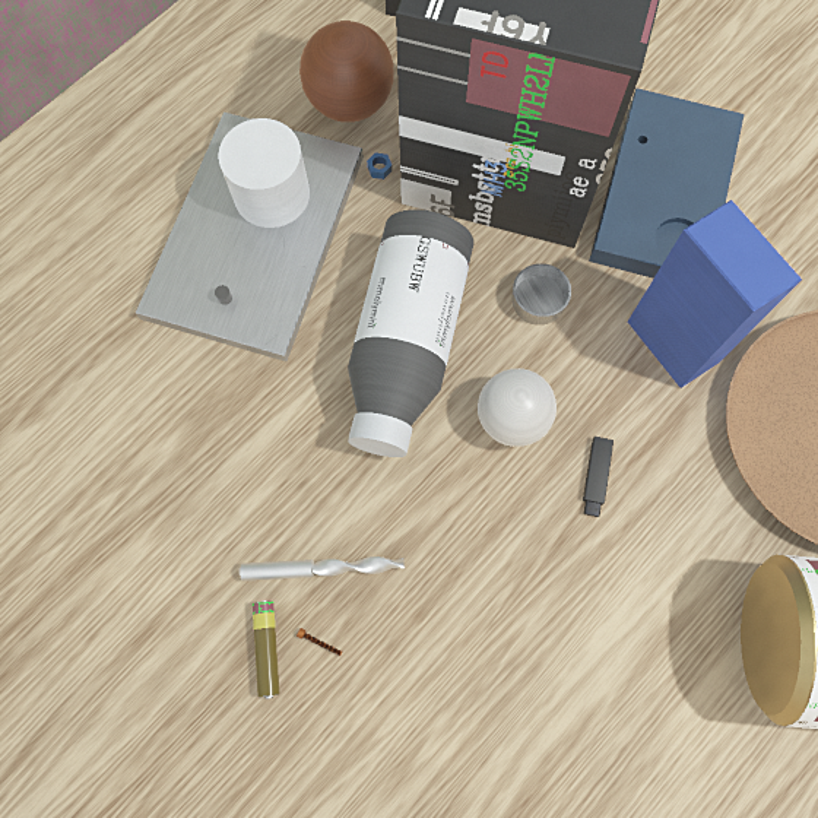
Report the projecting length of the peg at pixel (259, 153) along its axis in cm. 3.9
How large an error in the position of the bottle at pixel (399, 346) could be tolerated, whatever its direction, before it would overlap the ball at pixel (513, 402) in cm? 2.0
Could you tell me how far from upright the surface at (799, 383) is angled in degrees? 90
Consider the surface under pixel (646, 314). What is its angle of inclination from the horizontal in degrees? 90
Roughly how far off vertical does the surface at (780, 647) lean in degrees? 0
